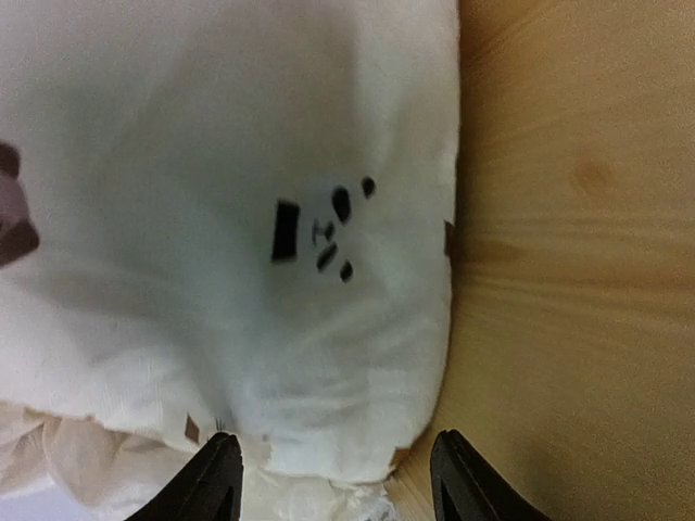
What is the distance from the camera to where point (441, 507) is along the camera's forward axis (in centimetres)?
8.5

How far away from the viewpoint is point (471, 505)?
6.5 cm

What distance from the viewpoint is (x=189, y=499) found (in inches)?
2.47

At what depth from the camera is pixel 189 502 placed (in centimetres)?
6.2

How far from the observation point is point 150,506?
57 millimetres

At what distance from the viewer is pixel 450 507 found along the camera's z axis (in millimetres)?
81
